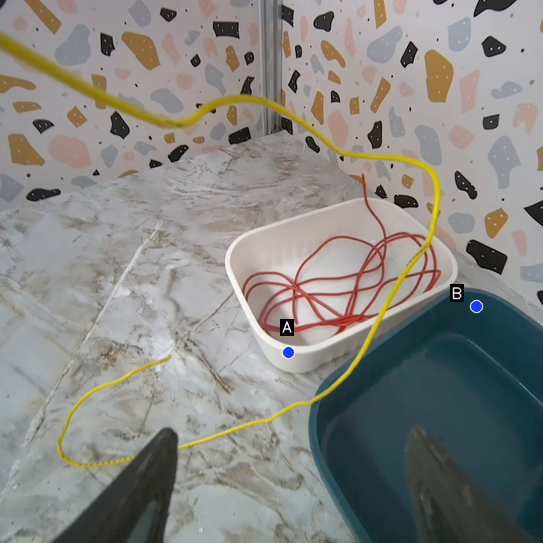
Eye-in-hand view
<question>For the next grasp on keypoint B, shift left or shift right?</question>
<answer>Right.</answer>
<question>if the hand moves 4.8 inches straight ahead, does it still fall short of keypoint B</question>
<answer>Yes.</answer>
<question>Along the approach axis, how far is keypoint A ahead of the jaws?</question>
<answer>5.6 inches.</answer>
